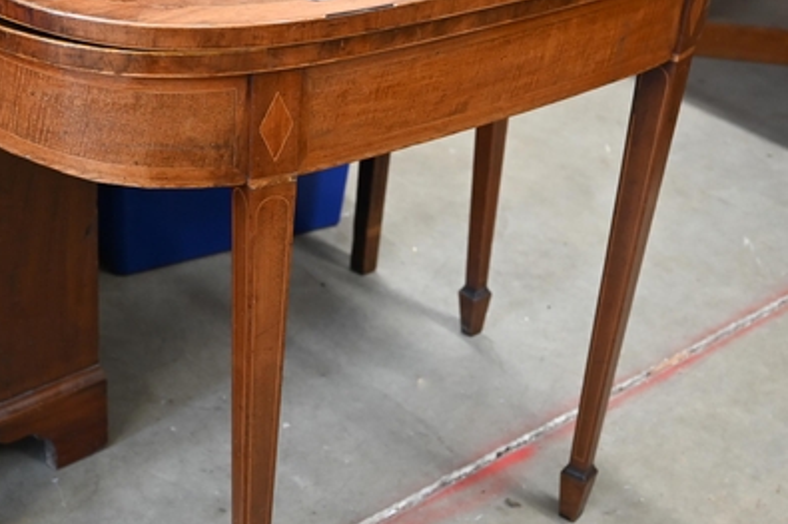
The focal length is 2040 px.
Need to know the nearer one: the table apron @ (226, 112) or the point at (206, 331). table apron @ (226, 112)
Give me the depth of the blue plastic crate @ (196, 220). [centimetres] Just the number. 325.1
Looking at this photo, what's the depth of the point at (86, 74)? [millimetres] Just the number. 1889
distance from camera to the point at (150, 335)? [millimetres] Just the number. 3053
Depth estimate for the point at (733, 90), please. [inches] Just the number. 162.6
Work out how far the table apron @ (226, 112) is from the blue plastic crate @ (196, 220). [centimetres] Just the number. 134.4
